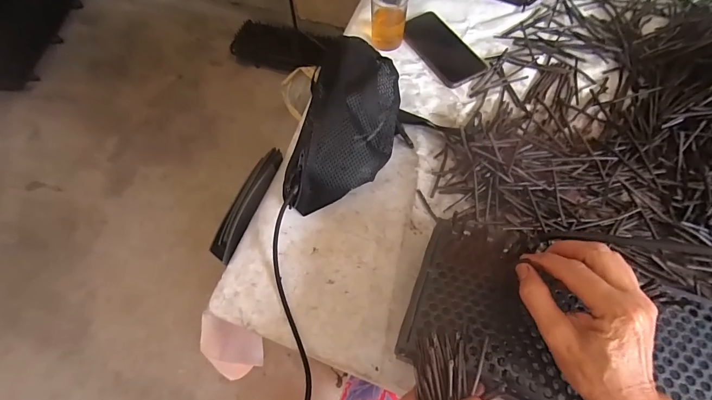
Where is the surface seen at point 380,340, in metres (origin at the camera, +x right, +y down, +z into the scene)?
(0.027, 0.155, 0.392)

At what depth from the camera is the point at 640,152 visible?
47.3cm

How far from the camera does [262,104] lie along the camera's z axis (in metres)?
1.370

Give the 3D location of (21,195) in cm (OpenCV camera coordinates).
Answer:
(-111.5, -1.4, 118.5)

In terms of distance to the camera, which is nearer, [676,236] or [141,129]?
[676,236]

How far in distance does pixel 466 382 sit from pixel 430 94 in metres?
0.413

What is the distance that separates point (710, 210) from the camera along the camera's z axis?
1.430 ft

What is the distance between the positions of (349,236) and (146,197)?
103.4cm

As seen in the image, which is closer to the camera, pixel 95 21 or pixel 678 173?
pixel 678 173

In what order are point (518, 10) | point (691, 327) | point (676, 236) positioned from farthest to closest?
point (518, 10) → point (676, 236) → point (691, 327)

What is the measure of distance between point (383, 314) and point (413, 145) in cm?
23.7

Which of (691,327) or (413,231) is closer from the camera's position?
(691,327)

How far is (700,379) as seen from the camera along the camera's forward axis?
296mm

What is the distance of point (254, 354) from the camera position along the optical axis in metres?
0.535

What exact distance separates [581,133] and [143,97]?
155.4 cm

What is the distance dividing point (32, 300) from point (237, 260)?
40.26 inches

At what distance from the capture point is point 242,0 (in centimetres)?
151.0

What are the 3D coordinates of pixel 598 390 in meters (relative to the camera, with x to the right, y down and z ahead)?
(0.170, 0.133, 0.249)

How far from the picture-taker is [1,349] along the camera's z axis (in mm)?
963

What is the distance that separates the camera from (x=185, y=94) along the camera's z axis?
1460 millimetres

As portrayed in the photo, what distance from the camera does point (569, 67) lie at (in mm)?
571

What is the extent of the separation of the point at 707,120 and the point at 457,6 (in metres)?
0.414

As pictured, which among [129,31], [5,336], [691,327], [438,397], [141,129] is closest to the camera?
[438,397]
